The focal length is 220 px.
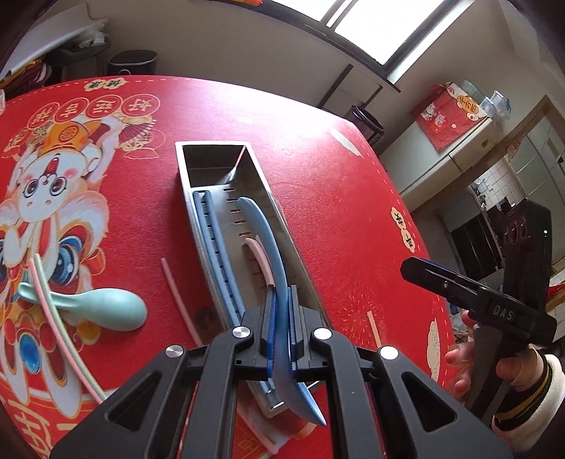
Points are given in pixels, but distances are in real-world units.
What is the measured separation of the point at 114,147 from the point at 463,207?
12.164ft

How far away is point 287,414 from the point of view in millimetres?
163

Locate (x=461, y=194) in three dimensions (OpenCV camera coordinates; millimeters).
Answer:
(2731, -614, 2396)

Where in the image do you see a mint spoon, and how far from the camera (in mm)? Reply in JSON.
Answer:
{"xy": [106, 307], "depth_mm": 127}

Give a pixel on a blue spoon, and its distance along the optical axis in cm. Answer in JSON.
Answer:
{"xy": [272, 254], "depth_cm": 11.9}

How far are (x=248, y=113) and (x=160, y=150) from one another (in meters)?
0.204

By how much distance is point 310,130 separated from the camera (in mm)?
446

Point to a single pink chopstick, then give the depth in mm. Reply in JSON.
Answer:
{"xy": [176, 296], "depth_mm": 176}

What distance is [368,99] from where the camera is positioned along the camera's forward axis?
129.2 centimetres

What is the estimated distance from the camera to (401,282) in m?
0.342

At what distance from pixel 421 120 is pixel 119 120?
190.7cm

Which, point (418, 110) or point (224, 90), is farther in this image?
point (418, 110)

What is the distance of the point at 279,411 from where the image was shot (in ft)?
0.429

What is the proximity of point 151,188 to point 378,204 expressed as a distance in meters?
0.415

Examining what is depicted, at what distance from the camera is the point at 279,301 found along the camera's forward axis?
0.109 m

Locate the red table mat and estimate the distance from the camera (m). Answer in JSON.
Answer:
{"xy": [318, 229], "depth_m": 0.304}

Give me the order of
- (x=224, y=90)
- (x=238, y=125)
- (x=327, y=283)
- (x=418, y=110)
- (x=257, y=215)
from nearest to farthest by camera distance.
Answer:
(x=257, y=215), (x=327, y=283), (x=238, y=125), (x=224, y=90), (x=418, y=110)

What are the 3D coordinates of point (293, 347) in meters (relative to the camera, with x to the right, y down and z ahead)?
(0.005, 0.044, 0.077)

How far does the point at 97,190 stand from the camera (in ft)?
0.587

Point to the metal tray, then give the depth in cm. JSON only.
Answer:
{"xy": [258, 170], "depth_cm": 24.6}

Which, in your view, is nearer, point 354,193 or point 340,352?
point 340,352

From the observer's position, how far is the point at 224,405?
44 millimetres
